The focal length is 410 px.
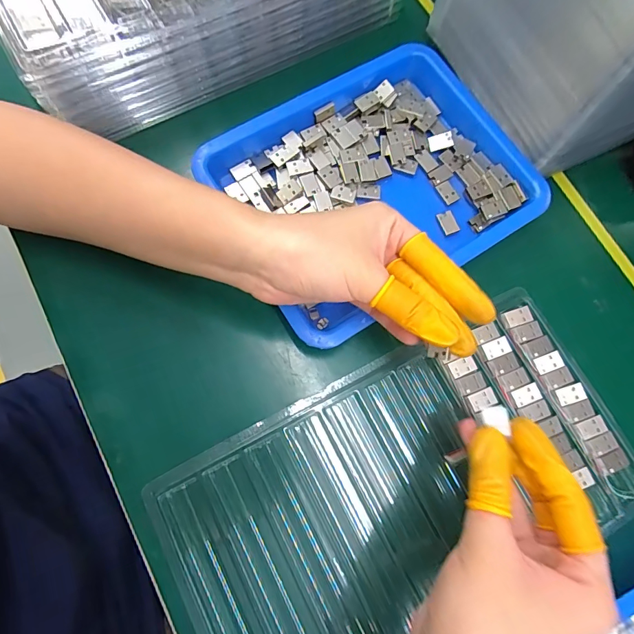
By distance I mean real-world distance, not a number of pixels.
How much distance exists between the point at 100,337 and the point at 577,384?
329 millimetres

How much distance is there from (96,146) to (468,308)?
0.754ft

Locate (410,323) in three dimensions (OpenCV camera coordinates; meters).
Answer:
(0.049, 0.003, 0.213)

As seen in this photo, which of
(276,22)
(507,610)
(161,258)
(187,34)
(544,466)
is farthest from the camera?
(276,22)

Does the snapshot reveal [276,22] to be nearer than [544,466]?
No

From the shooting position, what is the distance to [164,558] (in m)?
0.247

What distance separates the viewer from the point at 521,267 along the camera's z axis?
31.0 centimetres

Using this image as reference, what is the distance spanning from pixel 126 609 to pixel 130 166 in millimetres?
366

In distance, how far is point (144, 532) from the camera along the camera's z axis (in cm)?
24.7

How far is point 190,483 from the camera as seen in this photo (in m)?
0.254

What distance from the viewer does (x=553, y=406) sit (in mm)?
275

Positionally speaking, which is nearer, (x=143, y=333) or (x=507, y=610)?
(x=507, y=610)

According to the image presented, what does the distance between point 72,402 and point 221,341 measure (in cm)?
22.6

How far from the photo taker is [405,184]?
31.1 cm

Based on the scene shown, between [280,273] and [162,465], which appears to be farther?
[162,465]

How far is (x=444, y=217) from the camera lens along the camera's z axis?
304mm

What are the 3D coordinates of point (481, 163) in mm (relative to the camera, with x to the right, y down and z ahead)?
(127, -119, 314)

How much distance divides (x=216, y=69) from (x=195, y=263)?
7.00 inches

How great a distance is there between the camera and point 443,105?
0.336 meters

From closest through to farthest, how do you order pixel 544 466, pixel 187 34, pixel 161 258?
pixel 544 466
pixel 161 258
pixel 187 34

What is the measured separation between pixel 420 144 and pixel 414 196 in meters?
0.046

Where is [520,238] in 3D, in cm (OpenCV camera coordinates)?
(15.7, -6.1, 31.3)

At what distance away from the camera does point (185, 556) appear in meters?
0.250
